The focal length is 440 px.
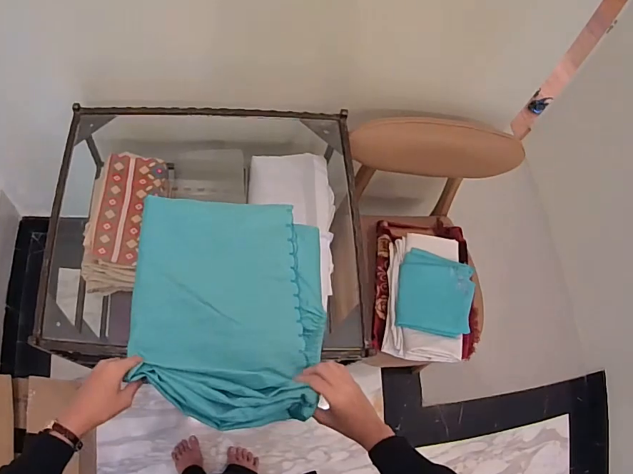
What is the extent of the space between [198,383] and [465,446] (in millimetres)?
1414

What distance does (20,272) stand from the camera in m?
1.328

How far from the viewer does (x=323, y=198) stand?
3.192 feet

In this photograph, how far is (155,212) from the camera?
0.702 metres

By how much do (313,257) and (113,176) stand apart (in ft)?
1.556

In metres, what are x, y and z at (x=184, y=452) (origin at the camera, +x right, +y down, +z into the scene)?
(-0.403, 0.718, 1.276)

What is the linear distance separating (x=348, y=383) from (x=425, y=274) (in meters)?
0.509

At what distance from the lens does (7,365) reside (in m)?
1.212

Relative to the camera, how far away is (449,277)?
41.12 inches

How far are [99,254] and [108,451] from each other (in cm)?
84.2

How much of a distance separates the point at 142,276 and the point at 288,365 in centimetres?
27.1

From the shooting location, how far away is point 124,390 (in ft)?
1.697

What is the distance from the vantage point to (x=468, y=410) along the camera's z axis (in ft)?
5.242

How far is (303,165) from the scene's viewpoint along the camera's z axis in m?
0.991

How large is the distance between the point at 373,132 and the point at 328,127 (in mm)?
95

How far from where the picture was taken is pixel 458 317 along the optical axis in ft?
3.303

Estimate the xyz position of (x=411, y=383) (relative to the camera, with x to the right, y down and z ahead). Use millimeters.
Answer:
(370, 545, 1562)

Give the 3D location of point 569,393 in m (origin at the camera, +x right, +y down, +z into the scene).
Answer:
(1.230, 0.735, 1.741)
